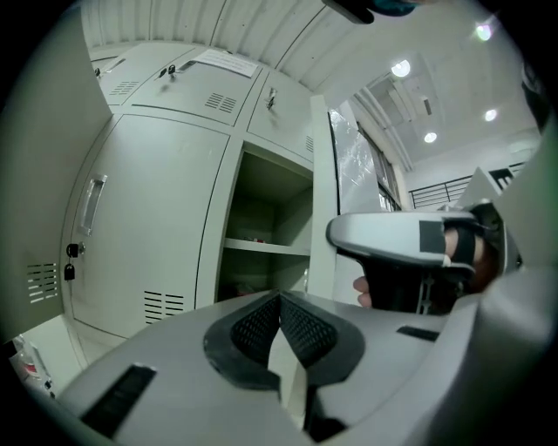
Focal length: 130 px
Between the point at <340, 309> and the point at <302, 171>, the one that lies farther from the camera is the point at <302, 171>.
The actual distance between the point at <290, 271> and the point at <302, 171> is close to 404 mm.
Looking through the camera, the point at <212, 291> is about 193 mm away.
Along the camera's viewing axis, the point at <295, 176> is 441 mm out.
The point at <261, 208> has a depth from the camera of 701 mm.
The z-distance from the camera to the point at <185, 233> is 186 mm.
In camera coordinates, the point at <290, 271> has a depth of 546 mm.
